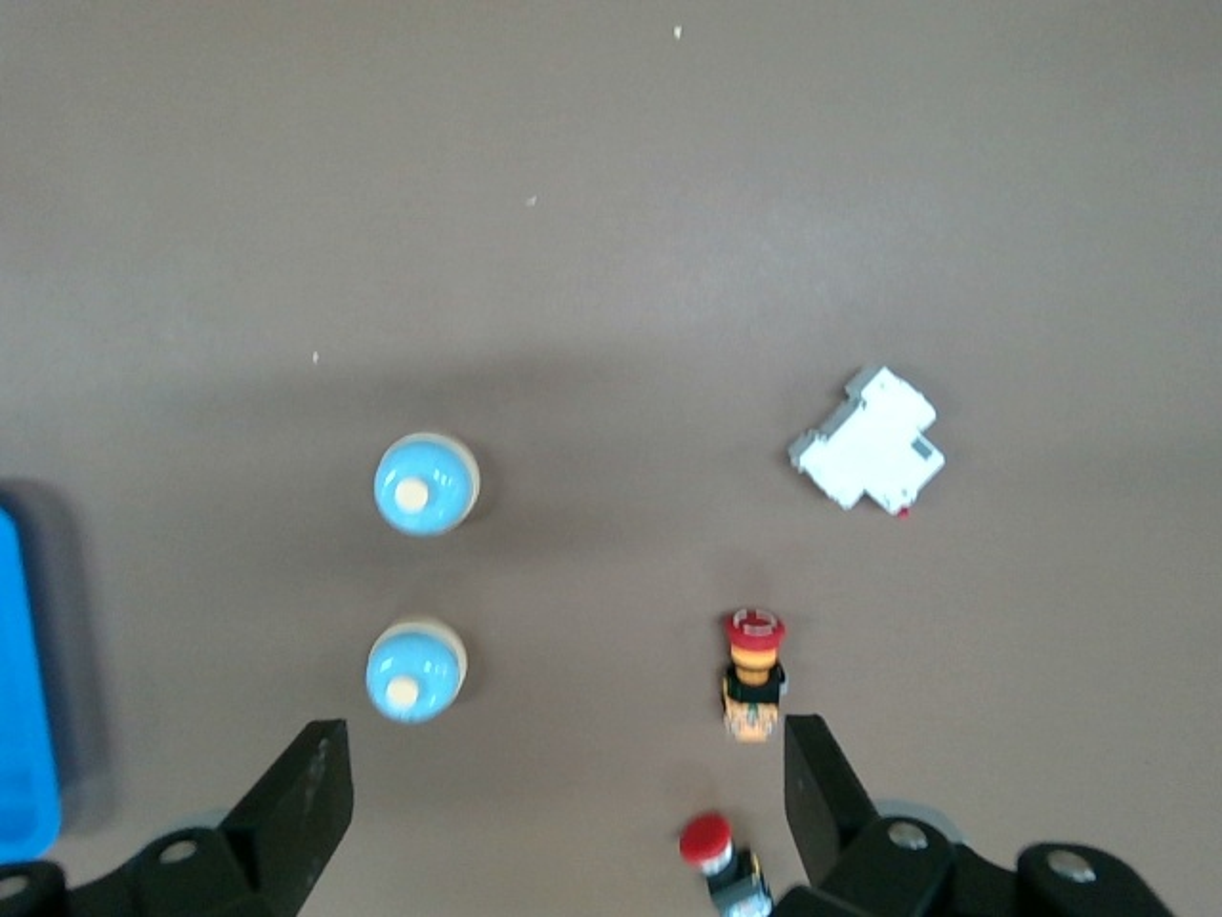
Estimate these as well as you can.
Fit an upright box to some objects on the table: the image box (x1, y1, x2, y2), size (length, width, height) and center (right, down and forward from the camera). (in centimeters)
1. small toy figure: [374, 432, 481, 537], [5.8, 5.8, 4.5], [-11.0, 1.4, 45.5] cm
2. blue and white knob: [367, 619, 468, 724], [5.7, 5.6, 4.3], [-12.3, 13.6, 47.8] cm

